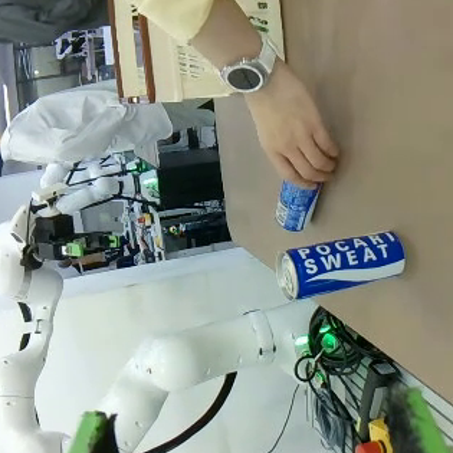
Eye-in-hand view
The upright can at (344, 262) — depth? Roughly is fine. around 51 cm
Tell me how wide the upright can at (344, 262) is. Roughly is fine. around 5 cm
What is the longest measurement of the upright can at (344, 262)? Roughly is fine. around 14 cm
